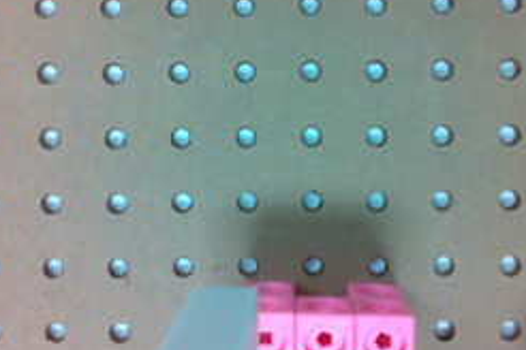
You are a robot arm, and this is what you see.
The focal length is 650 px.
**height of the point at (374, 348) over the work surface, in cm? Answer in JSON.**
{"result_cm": 3.8}

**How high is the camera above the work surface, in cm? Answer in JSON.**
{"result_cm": 25.3}

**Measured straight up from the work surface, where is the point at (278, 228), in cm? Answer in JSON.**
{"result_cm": 0.0}

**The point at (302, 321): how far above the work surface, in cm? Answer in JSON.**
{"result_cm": 4.1}

